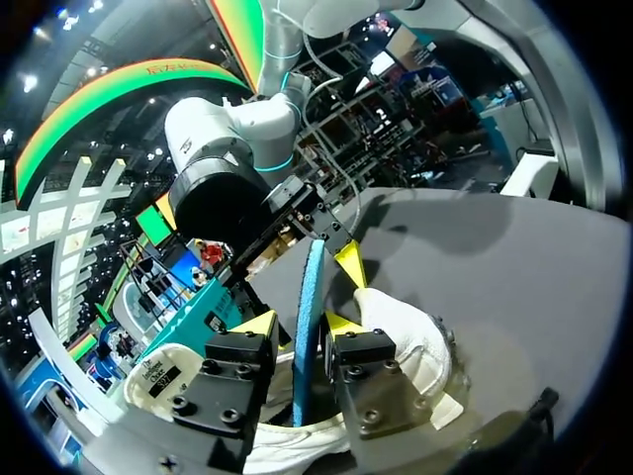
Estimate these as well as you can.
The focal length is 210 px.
> is the surface at 451,154 further away than 20 feet from cam
Return a boolean.
false
> How far are the surface at 374,233 and the surface at 375,112 from each other (feet)?
7.8
> How far is the surface at 375,112 from me, looking through this camera (feet)?
7.1
> Estimate how far from the lens the surface at 462,180 is. Report lengths in feet.
5.7
> Range to the surface at 374,233 (feet)?
1.5
> Is the distance from the camera to the surface at 136,164 smaller than the distance from the camera to the surface at 468,217? Return a boolean.
false
